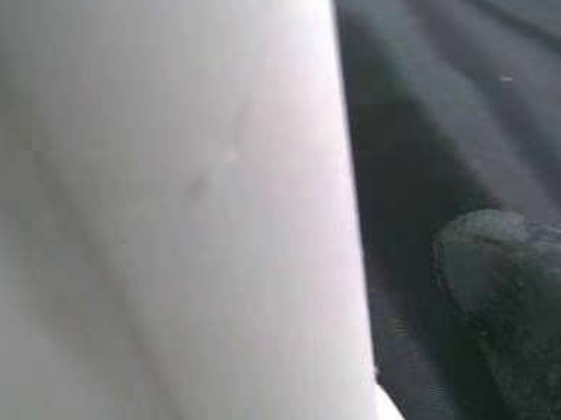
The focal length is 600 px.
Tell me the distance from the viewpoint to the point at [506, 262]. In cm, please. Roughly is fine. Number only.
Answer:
8
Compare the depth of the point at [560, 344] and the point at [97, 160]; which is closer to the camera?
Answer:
point at [97, 160]
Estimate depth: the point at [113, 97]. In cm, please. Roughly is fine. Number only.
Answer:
4
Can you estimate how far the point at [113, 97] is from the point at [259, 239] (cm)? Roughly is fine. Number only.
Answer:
2
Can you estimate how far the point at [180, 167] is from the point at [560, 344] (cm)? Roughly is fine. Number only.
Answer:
5
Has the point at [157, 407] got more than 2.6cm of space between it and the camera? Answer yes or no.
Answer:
yes
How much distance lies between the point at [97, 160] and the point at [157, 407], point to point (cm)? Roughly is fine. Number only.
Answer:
3
